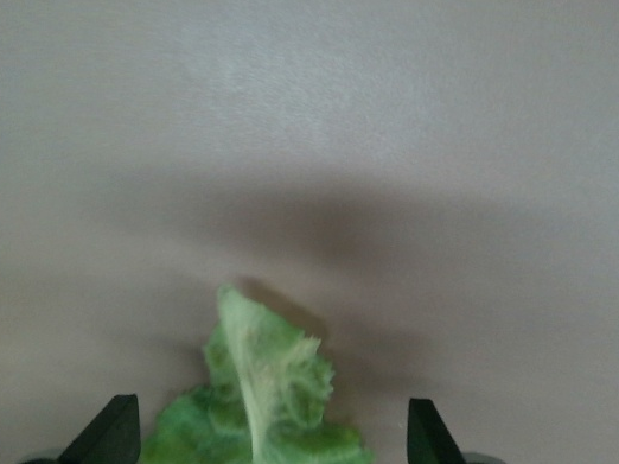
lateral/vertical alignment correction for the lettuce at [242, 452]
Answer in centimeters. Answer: left by 2.0 and down by 4.8
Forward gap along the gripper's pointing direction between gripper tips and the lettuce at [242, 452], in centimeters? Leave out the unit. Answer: 5.1
